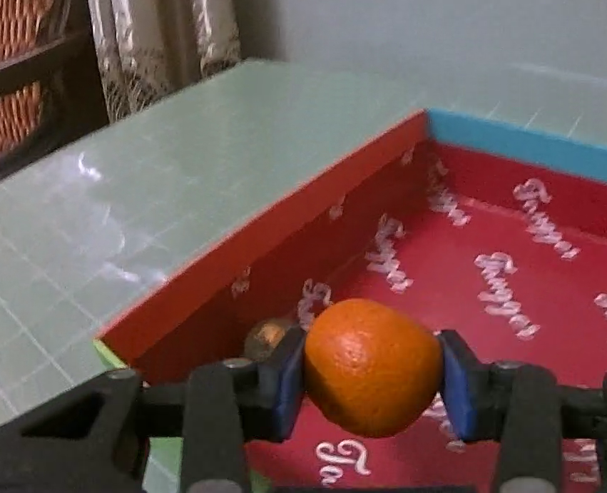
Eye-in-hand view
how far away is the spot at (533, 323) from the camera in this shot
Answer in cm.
22.2 centimeters.
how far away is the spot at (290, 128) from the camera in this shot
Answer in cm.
44.0 centimeters.
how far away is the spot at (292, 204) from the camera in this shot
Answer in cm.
23.5 centimeters.
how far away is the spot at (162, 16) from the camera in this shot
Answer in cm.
63.5 centimeters.
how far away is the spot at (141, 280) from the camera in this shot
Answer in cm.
29.0 centimeters.
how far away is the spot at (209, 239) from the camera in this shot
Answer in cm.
31.4 centimeters.
